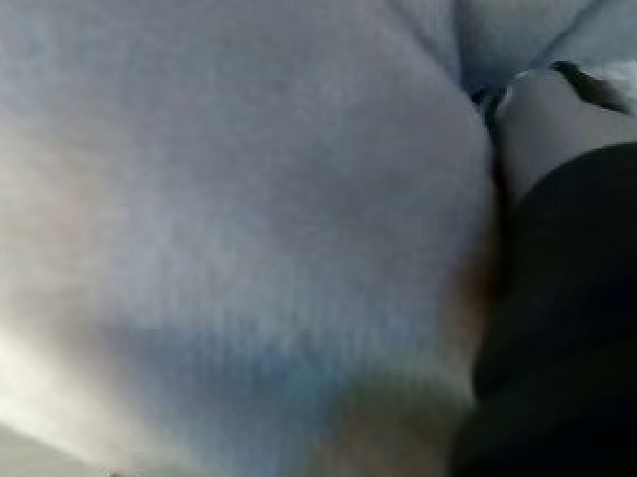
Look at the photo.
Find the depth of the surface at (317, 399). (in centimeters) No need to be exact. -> That's 6 cm.
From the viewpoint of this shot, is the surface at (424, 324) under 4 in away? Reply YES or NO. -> YES.
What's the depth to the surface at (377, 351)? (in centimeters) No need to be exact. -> Somewhere near 6 cm.
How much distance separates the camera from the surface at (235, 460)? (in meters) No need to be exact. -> Somewhere near 0.06 m.
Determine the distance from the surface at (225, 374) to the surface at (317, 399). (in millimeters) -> ~10 mm
